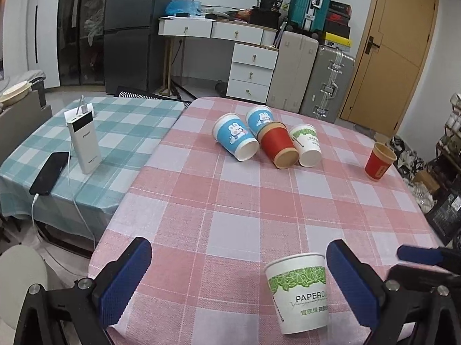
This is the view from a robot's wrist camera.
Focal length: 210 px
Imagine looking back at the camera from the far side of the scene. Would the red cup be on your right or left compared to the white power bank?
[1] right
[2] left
2
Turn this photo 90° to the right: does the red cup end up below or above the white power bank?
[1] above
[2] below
2
